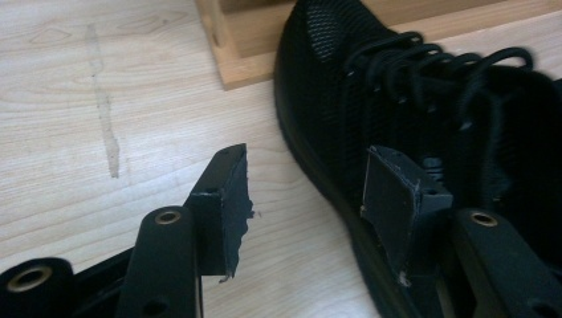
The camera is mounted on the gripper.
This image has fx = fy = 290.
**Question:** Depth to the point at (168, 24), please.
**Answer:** 26.0 cm

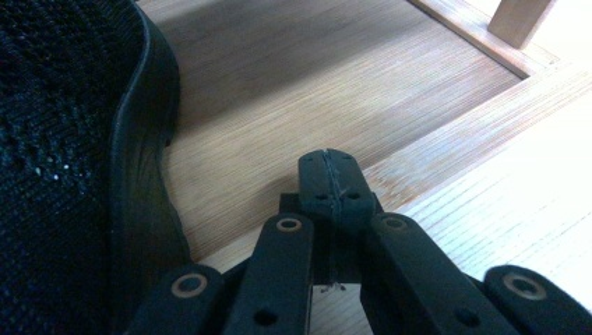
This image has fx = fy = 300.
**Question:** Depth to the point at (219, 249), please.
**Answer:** 11.3 cm

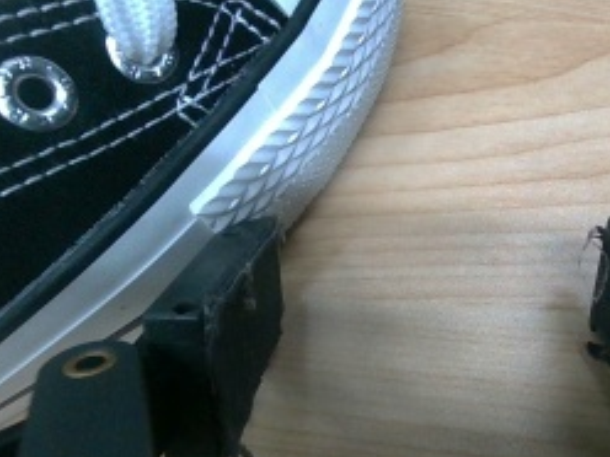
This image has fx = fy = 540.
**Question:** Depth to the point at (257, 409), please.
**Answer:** 10.7 cm

